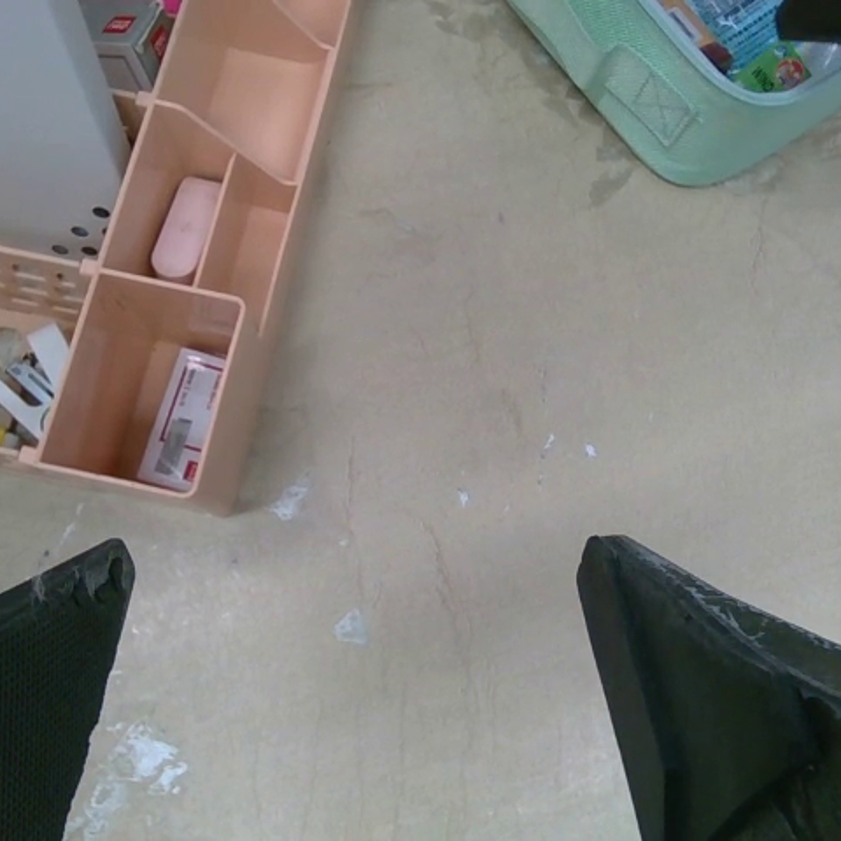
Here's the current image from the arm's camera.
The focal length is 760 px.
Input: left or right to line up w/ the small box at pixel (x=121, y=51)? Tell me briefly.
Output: Hmm, left.
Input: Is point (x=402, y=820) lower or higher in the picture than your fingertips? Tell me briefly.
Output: In the picture, point (x=402, y=820) appears lower than the fingertips.
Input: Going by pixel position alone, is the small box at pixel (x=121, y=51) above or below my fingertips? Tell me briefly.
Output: In the image, the small box at pixel (x=121, y=51) is above the fingertips.
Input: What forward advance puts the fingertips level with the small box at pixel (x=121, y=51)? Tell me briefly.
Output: 10.5 in.
